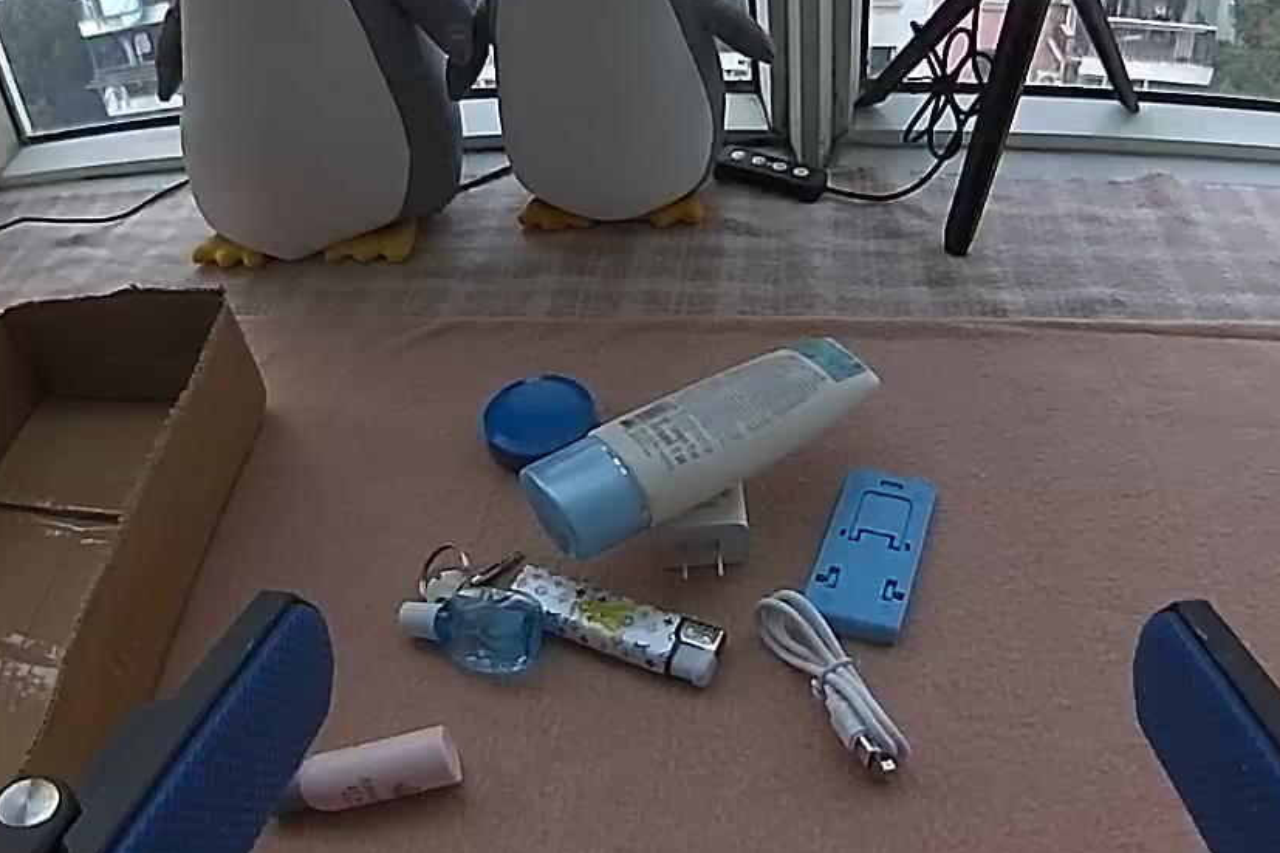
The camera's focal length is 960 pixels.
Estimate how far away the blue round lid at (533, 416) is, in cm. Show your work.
Physical size ≈ 5.1 cm
Endpoints: (484, 440), (589, 390)
Size in pixels = sqrt((589 - 484)^2 + (440 - 390)^2) = 116 px
Depth = focal length * physical size / size in pixels = 960 * 5.1 / 116 = 42.2 cm
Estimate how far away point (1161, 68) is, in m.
0.60
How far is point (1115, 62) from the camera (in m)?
0.55
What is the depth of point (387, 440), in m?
0.41
